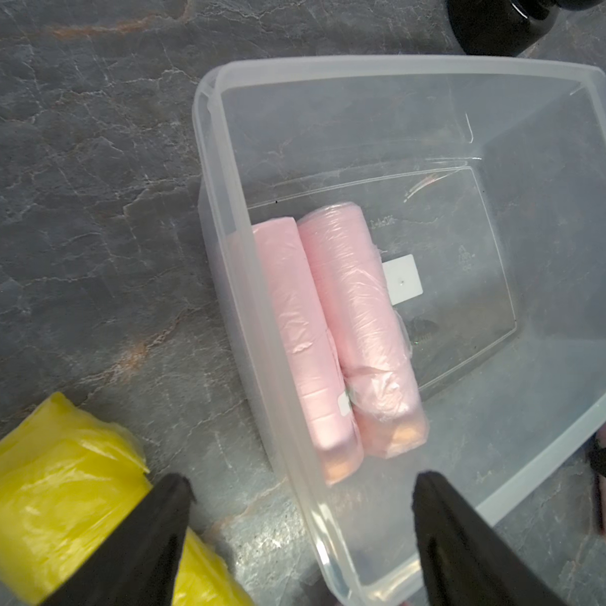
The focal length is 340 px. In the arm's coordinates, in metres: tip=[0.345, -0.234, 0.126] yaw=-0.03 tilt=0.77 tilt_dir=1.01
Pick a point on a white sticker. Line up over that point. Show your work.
White sticker: at (404, 287)
Spot straight below the gripper: (210, 426)
Gap right in the image ≈ 0.143 m
Gap up in the image ≈ 0.086 m
Image right, in the arm's axes = (cos(yaw), sin(yaw)) = (cos(-0.03), sin(-0.03)) = (1.000, -0.030)
Image up, in the arm's axes = (-sin(yaw), cos(yaw)) = (0.030, 1.000)
Move = gap right × image right + gap up × image up = 0.143 × (1.000, -0.030) + 0.086 × (0.030, 1.000) = (0.146, 0.082) m
Goal = tip + move = (0.345, -0.234) + (0.146, 0.082) = (0.491, -0.152) m
Length of the move = √(0.146² + 0.082²) = 0.167 m
Lined up to begin with (within 0.02 m)? 0.167 ≥ 0.02, so no
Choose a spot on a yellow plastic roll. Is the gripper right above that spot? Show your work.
Yellow plastic roll: at (44, 495)
Spot straight below the gripper: (210, 426)
Gap right in the image ≈ -0.068 m
Gap up in the image ≈ -0.010 m
Image right, in the arm's axes = (cos(yaw), sin(yaw)) = (cos(-0.03), sin(-0.03)) = (1.000, -0.030)
Image up, in the arm's axes = (-sin(yaw), cos(yaw)) = (0.030, 1.000)
Move = gap right × image right + gap up × image up = -0.068 × (1.000, -0.030) + (-0.010) × (0.030, 1.000) = (-0.068, -0.008) m
Goal = tip + move = (0.345, -0.234) + (-0.068, -0.008) = (0.277, -0.242) m
Length of the move = √((-0.068)² + (-0.008)²) = 0.068 m
Lined up (within 0.02 m)? 0.068 ≥ 0.02, so no
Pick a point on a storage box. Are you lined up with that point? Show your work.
Storage box: at (478, 154)
Spot straight below the gripper: (210, 426)
Gap right in the image ≈ 0.230 m
Gap up in the image ≈ 0.206 m
Image right, in the arm's axes = (cos(yaw), sin(yaw)) = (cos(-0.03), sin(-0.03)) = (1.000, -0.030)
Image up, in the arm's axes = (-sin(yaw), cos(yaw)) = (0.030, 1.000)
Move = gap right × image right + gap up × image up = 0.230 × (1.000, -0.030) + 0.206 × (0.030, 1.000) = (0.236, 0.199) m
Goal = tip + move = (0.345, -0.234) + (0.236, 0.199) = (0.581, -0.035) m
Length of the move = √(0.236² + 0.199²) = 0.309 m
Lined up (within 0.02 m)? 0.309 ≥ 0.02, so no
